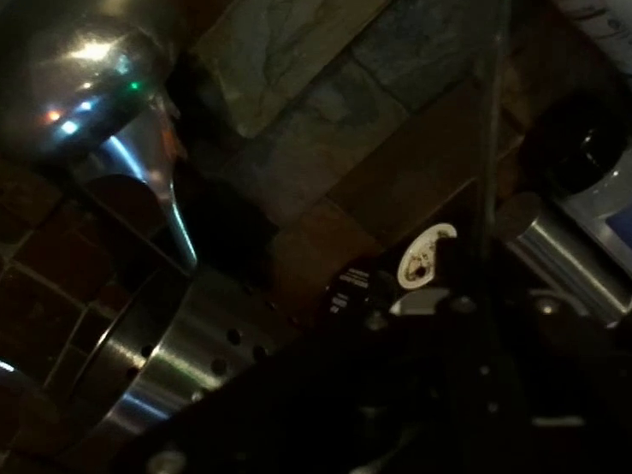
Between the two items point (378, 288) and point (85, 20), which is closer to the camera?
point (85, 20)

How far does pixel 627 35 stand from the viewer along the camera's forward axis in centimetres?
22.3

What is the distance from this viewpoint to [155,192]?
1.016ft

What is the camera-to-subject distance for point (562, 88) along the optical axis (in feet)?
0.938

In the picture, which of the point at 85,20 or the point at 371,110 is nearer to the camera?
the point at 85,20

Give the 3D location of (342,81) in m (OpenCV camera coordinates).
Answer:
(0.013, -0.074, 0.296)

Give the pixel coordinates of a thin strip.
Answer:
(492, 118)

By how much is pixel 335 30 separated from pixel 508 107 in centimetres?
9.0

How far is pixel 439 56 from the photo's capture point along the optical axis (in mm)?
284

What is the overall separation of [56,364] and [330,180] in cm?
18.5

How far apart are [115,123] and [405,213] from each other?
163 millimetres

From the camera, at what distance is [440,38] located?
279 millimetres

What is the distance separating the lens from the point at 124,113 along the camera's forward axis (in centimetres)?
23.4

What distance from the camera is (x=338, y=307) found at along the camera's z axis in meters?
0.335

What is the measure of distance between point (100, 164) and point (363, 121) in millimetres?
127

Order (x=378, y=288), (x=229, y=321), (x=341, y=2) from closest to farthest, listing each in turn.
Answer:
(x=341, y=2), (x=229, y=321), (x=378, y=288)

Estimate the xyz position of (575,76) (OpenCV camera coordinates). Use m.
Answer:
(0.120, -0.074, 0.282)

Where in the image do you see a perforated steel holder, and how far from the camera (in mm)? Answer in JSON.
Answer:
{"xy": [192, 357], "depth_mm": 277}

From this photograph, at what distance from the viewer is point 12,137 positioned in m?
0.235
